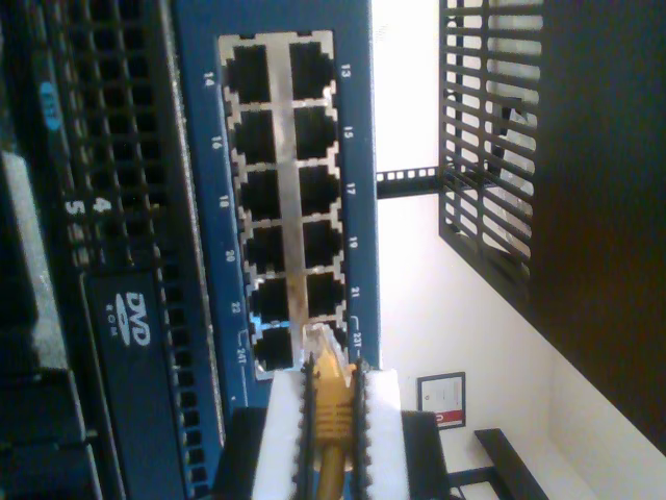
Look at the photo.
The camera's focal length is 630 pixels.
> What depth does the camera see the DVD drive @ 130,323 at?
I'd estimate 5.7 inches.
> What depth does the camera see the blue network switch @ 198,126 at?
I'd estimate 5.6 inches.
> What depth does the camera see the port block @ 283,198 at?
I'd estimate 6.0 inches.
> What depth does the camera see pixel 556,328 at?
I'd estimate 15.6 inches.
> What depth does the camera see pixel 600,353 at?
I'd estimate 13.7 inches.
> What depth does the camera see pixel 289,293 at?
I'd estimate 6.4 inches.
